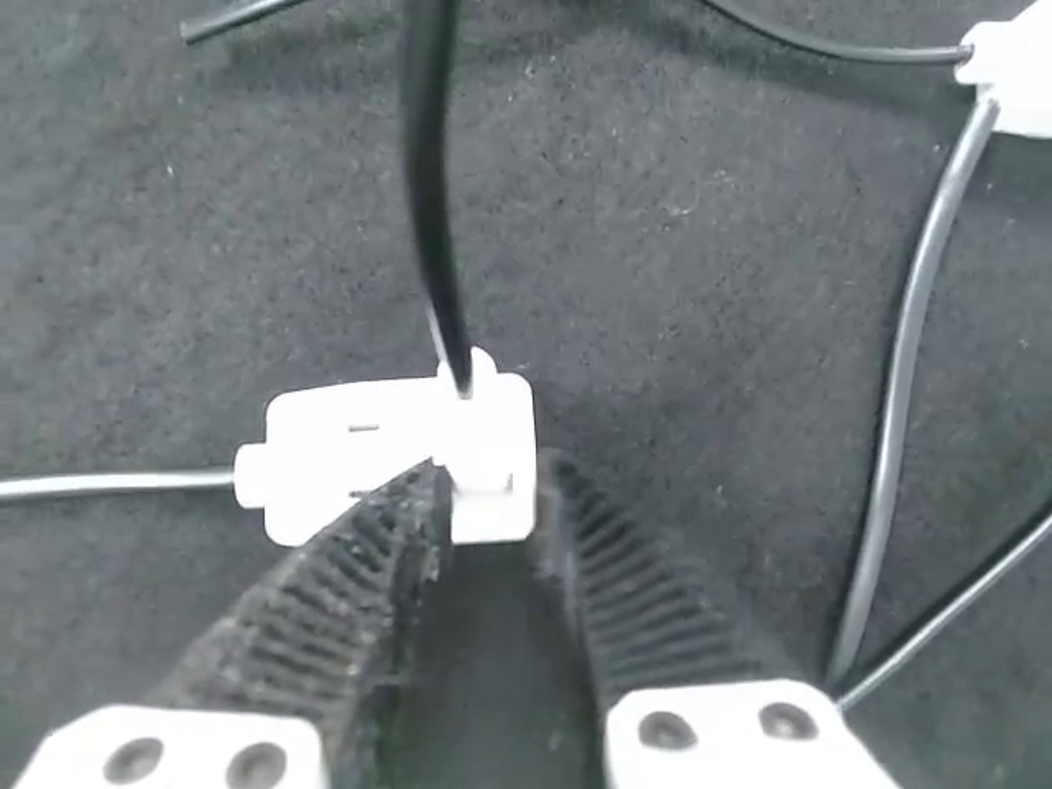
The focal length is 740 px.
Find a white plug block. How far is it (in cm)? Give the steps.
Pixel: (341, 439)
Endpoints: (238, 450), (534, 445)
Span in the image = sqrt((534 - 238)^2 + (450 - 445)^2) = 296 px
Actual span: about 5.5 cm
Distance from the camera = focal length * actual span / span in the image = 740 * 5.5 / 296 = 13.8 cm
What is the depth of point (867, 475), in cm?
15.5
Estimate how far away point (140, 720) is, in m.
0.074
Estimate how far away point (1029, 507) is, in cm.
15.6
